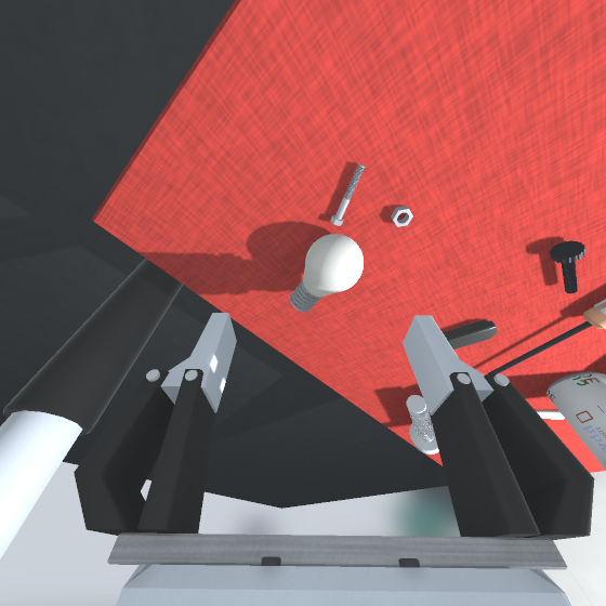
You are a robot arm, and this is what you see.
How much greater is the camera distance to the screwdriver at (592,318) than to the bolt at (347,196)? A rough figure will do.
Approximately 50 mm.
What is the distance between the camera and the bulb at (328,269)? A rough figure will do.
Somewhere near 126 mm.
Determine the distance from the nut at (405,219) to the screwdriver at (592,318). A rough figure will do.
Just about 171 mm.
